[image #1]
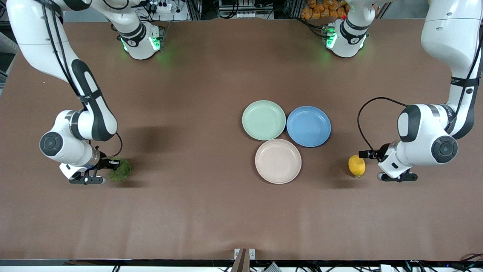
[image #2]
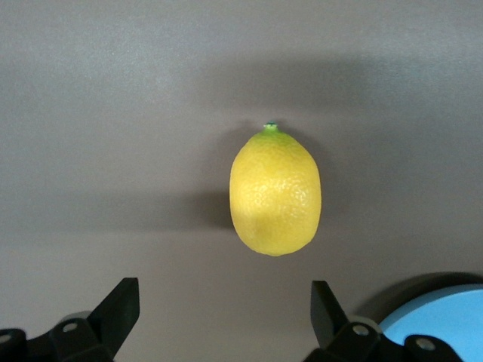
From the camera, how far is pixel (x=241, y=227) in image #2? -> Maybe 193 mm.
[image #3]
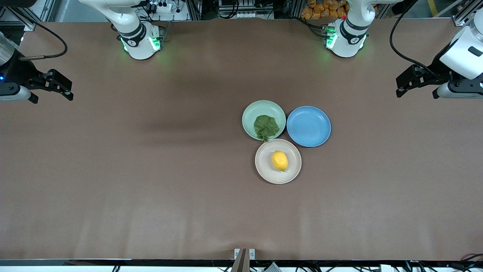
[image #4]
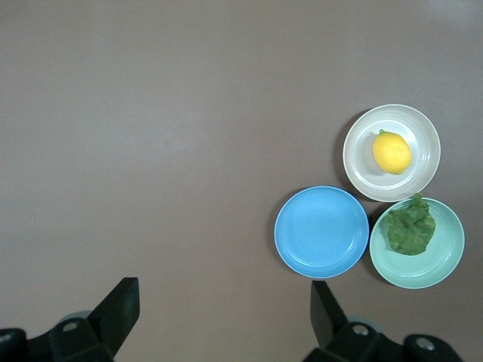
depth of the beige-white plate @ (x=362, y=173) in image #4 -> 610 mm.
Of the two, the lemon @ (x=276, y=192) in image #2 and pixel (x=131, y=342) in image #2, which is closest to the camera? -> The lemon @ (x=276, y=192) in image #2, by the look of it.
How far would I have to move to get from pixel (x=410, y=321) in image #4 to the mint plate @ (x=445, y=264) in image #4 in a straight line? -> Around 150 mm, point to point.
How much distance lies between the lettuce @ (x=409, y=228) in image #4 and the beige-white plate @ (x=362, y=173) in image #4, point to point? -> That's roughly 153 mm.
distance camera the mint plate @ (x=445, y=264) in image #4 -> Roughly 626 mm.
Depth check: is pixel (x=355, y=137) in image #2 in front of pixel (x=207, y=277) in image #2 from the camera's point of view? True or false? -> True
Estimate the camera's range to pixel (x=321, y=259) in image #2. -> 262 mm, roughly.
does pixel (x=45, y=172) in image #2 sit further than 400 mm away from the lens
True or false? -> False
